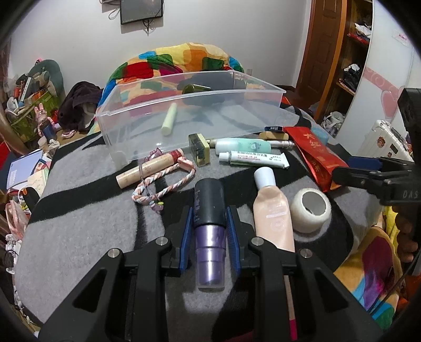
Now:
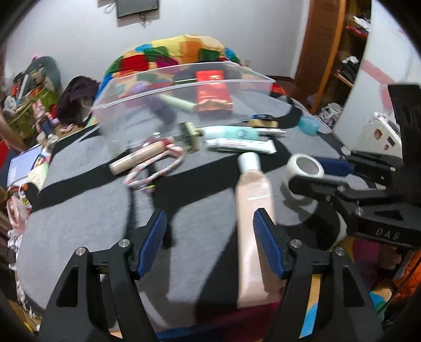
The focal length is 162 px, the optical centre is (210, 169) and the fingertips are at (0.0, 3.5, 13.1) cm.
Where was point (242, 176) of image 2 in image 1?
[259, 192]
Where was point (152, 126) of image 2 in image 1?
[159, 137]
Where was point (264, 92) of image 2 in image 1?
[273, 103]
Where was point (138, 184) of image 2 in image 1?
[146, 200]
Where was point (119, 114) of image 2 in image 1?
[123, 123]
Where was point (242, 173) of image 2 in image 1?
[259, 189]
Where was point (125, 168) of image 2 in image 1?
[132, 181]
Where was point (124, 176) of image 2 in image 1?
[131, 190]
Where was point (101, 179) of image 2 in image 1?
[106, 192]
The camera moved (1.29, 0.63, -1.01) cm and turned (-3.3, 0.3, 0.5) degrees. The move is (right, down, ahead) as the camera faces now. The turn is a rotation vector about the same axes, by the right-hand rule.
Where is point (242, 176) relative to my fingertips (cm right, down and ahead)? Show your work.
Same point in image 1: (259, 192)
Lens distortion: small
Corrected for the turn = (259, 192) rotated by (3.3, -0.3, -0.5) degrees = (258, 182)
Parallax in x = 258 - 242 = 16 px
Pixels from centre = 258 - 210 = 48 px
Depth = (focal length · move right - pixels from centre · move ahead) / parallax = (162 · 1.29 - 48 · (-1.01)) / 16 = (208.98 - (-48.48)) / 16 = 257.46 / 16 = 16.1 cm
Right of the camera = (x - centre x) · depth / focal length = (242 - 210) · 16.1 / 162 = 3.2 cm
Down from the camera = (y - centre y) · depth / focal length = (176 - 169) · 16.1 / 162 = 0.7 cm
Offset = (right, down, depth) - fingertips = (3.2, 0.7, 16.1) - (0.0, 3.5, 13.1) = (3.2, -2.8, 3.0) cm
Between the fingers? no
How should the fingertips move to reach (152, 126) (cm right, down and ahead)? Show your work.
Same point in image 1: (159, 137)
Lens distortion: small
Corrected for the turn = (159, 137) rotated by (3.3, -0.3, -0.5) degrees = (157, 128)
Parallax in x = 157 - 152 = 5 px, too small to triangulate
Depth by eye ≈ 19.5 cm
Right of the camera ≈ -7.5 cm
Down from the camera ≈ -5.5 cm
Offset = (right, down, depth) - fingertips = (-7.5, -5.5, 19.5) - (0.0, 3.5, 13.1) = (-7.5, -9.0, 6.4) cm
Between the fingers? no
